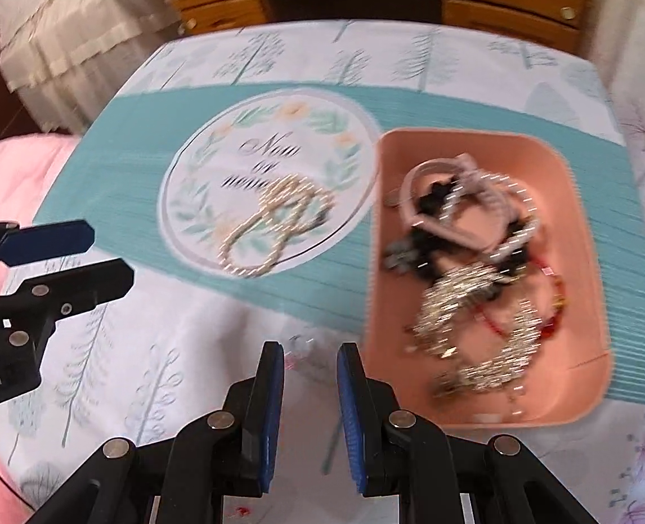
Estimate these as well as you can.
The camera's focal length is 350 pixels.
Camera distance of the spot at (x=229, y=151)?
(a) 0.53 m
(b) 0.17 m
(c) 0.30 m
(d) 0.10 m
c

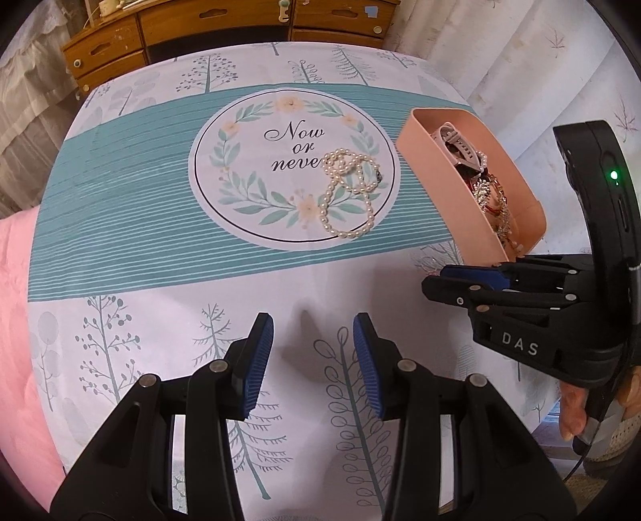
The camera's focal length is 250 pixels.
Camera distance of the spot at (x=256, y=166)?
(a) 0.20 m
(b) 0.60 m
(c) 1.03 m
(d) 0.35 m
a

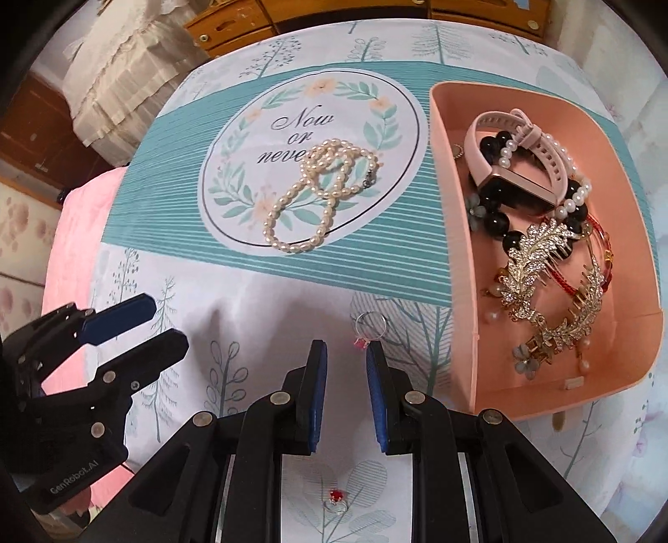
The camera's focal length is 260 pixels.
Camera distance of the spot at (x=393, y=347)?
(a) 0.22 m
(b) 0.05 m
(c) 0.08 m
(d) 0.13 m
d

